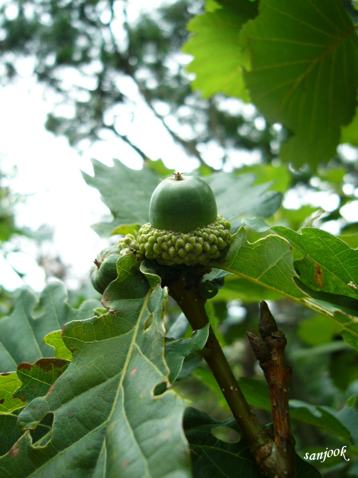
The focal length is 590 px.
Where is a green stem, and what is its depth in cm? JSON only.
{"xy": [219, 362], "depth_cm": 12.5}
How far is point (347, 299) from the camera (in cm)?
12.9
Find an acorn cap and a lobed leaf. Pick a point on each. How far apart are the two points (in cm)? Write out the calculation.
Acorn cap: pixel (185, 243), depth ≈ 12.5 cm
Lobed leaf: pixel (148, 179), depth ≈ 18.6 cm
Offset in the image plane ≈ 2.2 cm
Depth offset = 18.6 - 12.5 = 6.1 cm
Total distance = sqrt(offset in the image plane^2 + depth offset^2) = sqrt(2.2^2 + 6.1^2) = 6.5 cm
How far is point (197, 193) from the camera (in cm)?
12.7
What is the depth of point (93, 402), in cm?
11.1
